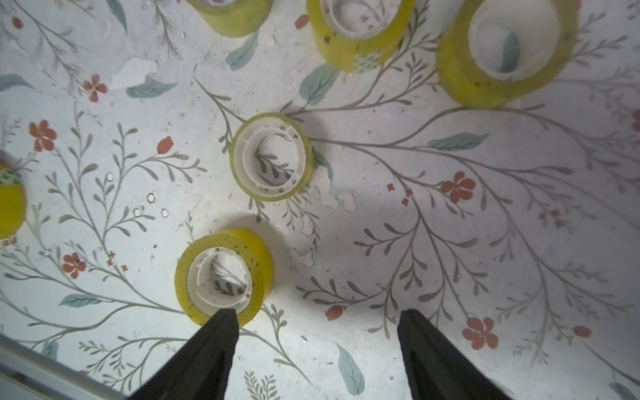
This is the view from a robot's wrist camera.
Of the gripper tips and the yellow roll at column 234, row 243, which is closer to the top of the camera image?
The yellow roll at column 234, row 243.

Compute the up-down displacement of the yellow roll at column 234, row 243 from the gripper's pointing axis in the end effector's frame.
Up 17 mm.

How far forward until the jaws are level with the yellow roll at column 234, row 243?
28 mm.

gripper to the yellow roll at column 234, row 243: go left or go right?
Left.

